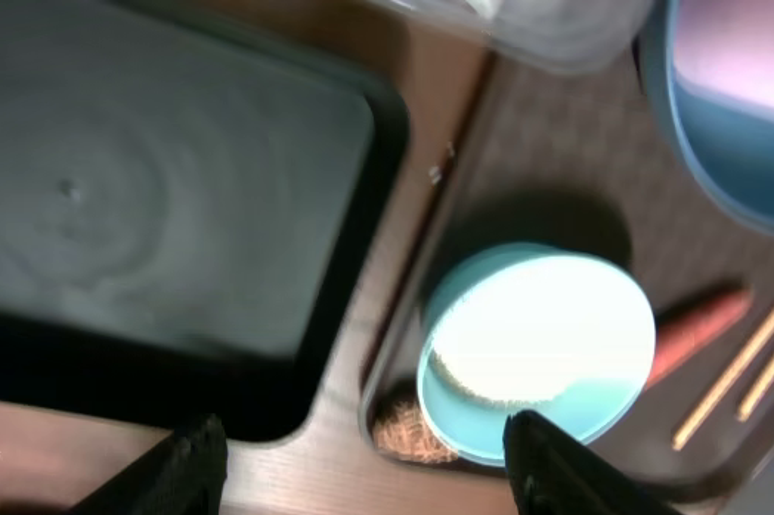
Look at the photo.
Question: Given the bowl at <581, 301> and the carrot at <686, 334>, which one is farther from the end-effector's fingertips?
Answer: carrot

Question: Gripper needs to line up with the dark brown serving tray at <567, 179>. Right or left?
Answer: right

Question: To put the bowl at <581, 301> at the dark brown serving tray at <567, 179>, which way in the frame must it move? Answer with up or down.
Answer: up

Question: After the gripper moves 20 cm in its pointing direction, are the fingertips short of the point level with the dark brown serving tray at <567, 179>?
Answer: No

